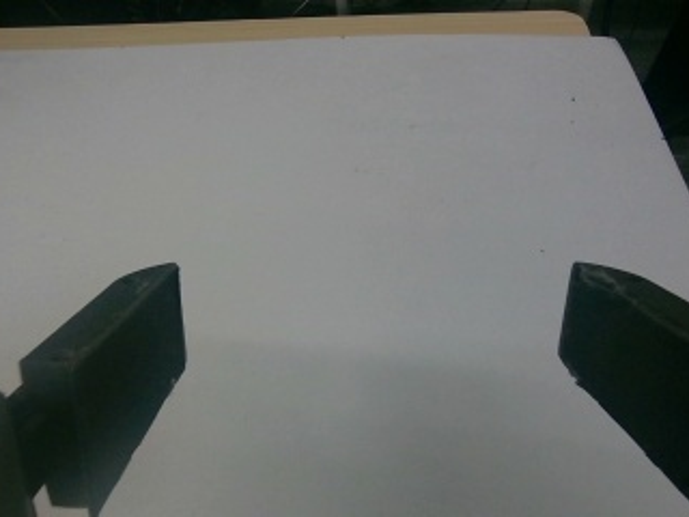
[INFO] point (x=649, y=481) observed depth: 15.2 cm
[INFO] point (x=666, y=162) z distance from camera: 24.8 cm
[INFO] point (x=197, y=197) depth value: 26.1 cm
[INFO] point (x=201, y=227)/point (x=328, y=457) farther from lens: point (x=201, y=227)
[INFO] Euclidean point (x=328, y=457)–point (x=666, y=162): 22.7 cm
[INFO] point (x=201, y=227) to point (x=41, y=218) straight line: 10.0 cm
